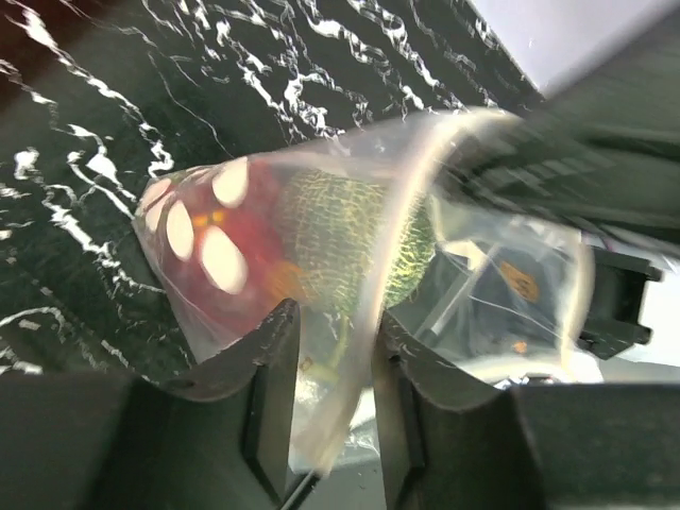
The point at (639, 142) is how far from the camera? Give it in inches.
3.7
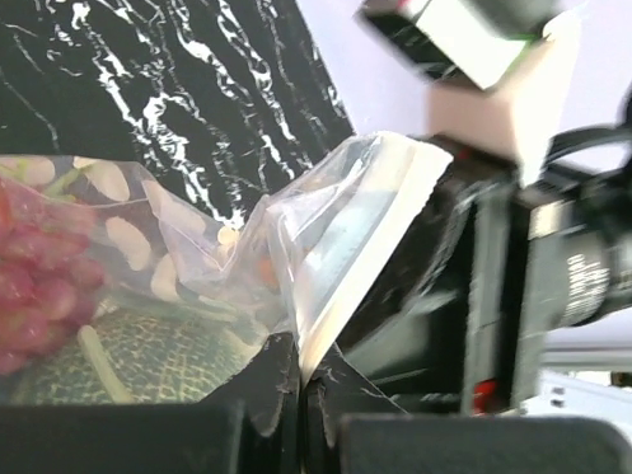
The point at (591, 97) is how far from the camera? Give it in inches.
21.1
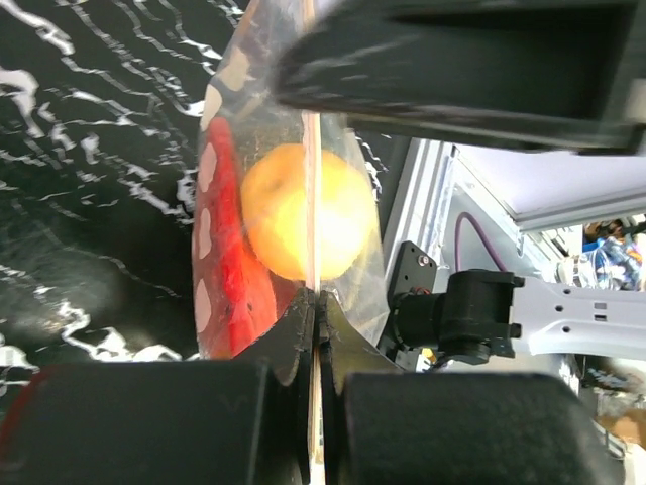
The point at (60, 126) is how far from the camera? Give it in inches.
11.4
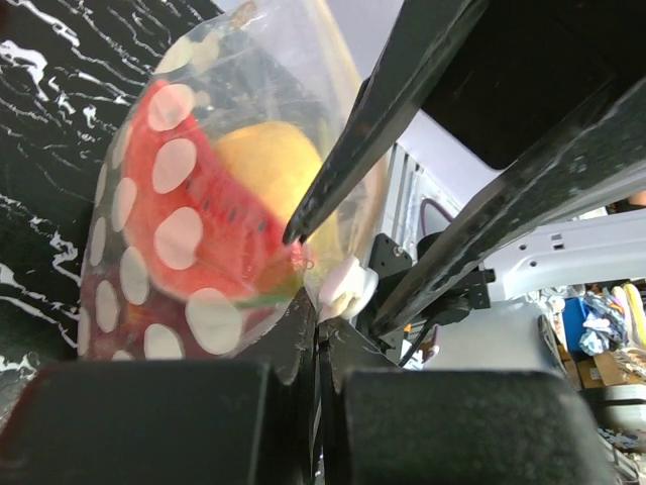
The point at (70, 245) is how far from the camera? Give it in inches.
11.6
